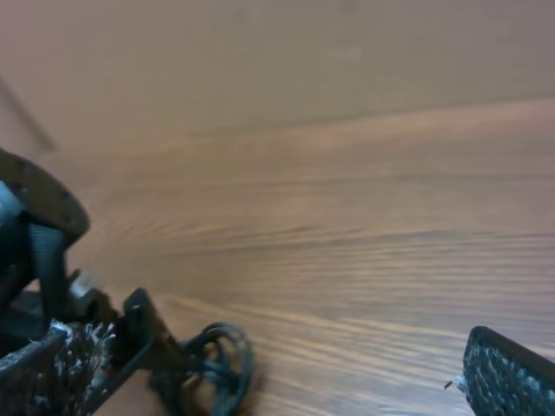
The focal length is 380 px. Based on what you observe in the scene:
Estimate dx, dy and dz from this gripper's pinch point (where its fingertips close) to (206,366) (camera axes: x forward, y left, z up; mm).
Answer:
(231, 63, -103)

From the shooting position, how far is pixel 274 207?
529 mm

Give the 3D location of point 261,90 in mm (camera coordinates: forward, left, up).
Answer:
(663, 27, 207)

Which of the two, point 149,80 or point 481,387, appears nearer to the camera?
point 481,387

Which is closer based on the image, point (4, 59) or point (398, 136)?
point (398, 136)

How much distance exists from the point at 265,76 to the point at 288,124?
0.096 m

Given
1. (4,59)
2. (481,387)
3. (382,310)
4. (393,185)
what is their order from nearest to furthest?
(481,387) < (382,310) < (393,185) < (4,59)

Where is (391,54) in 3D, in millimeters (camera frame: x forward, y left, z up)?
(548, -168, 226)

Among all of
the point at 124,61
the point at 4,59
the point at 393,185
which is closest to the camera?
the point at 393,185

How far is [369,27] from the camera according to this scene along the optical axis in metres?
0.531

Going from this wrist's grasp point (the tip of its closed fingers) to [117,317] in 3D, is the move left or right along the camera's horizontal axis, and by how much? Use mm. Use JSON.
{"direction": "left", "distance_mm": 112}

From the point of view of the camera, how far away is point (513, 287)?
338 mm

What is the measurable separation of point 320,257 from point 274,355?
0.124m

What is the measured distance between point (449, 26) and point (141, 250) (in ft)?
1.751

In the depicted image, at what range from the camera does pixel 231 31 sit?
23.79 inches

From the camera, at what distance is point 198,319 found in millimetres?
430

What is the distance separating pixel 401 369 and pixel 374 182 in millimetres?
252

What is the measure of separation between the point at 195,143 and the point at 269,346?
491mm

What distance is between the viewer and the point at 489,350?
0.274ft

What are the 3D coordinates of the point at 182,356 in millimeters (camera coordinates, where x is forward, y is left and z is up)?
(278, 70, -110)

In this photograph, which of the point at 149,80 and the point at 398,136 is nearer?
the point at 398,136

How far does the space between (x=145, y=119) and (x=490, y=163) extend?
66.4 centimetres

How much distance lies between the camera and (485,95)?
54.2 cm

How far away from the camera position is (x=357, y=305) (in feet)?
1.233

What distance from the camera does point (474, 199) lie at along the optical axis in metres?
0.425

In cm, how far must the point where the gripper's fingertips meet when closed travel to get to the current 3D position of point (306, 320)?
30.0

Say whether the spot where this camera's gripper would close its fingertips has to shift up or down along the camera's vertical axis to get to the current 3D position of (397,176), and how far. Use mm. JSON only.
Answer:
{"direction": "up", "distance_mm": 77}
